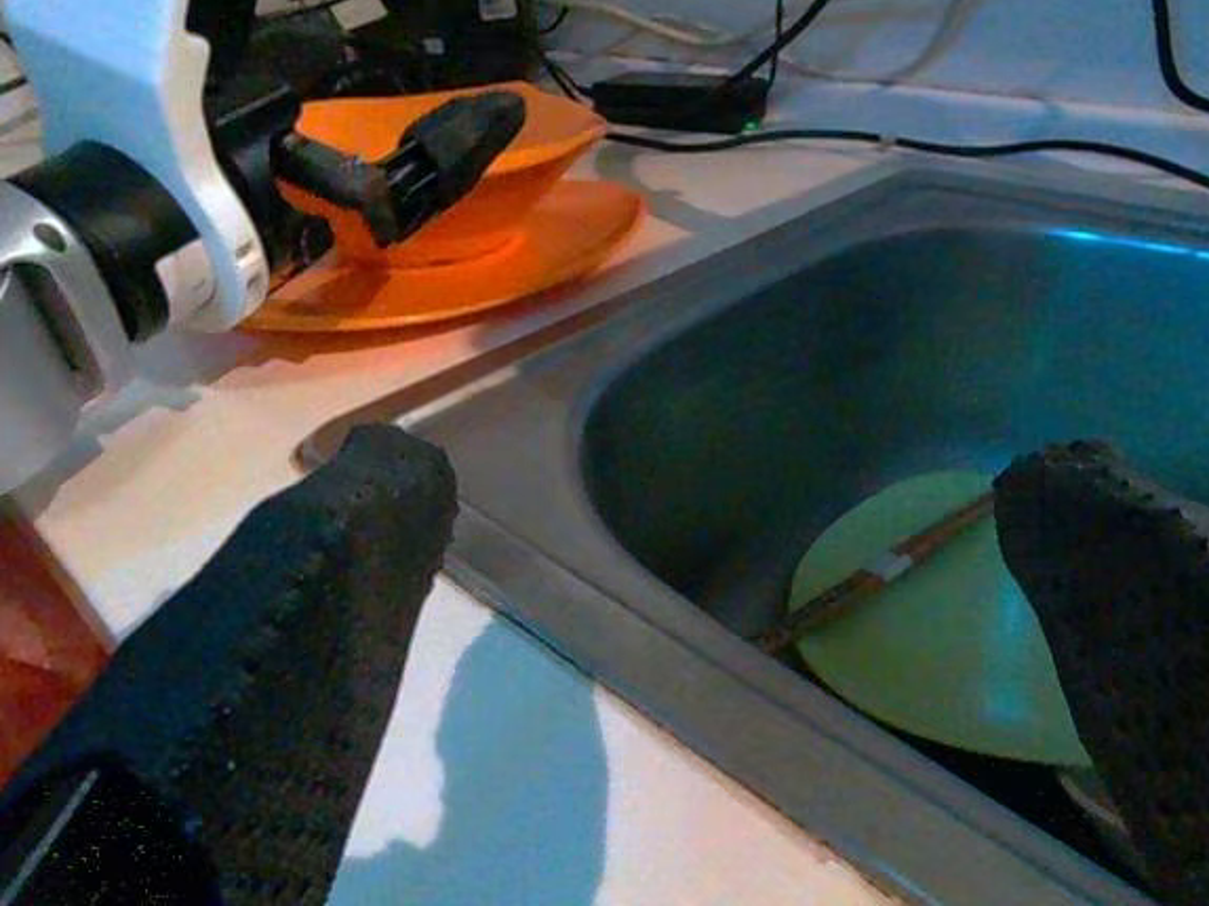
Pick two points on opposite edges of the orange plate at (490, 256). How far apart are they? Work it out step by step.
Physical size ≈ 19.1 cm
Edges: (274, 330), (644, 205)
Apparent size = √((644 - 274)² + (330 - 205)²) = 391 px
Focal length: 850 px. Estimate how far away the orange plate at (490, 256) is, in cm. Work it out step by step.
Distance from the camera = focal length × physical size / apparent size = 850 × 19.1 / 391 = 41.5 cm
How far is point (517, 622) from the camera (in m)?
0.21
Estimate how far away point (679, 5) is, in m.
0.67
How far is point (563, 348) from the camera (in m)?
0.34
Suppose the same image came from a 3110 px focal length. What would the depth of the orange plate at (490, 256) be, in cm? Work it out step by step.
Distance from the camera = focal length × physical size / apparent size = 3110 × 19.1 / 391 = 151.9 cm
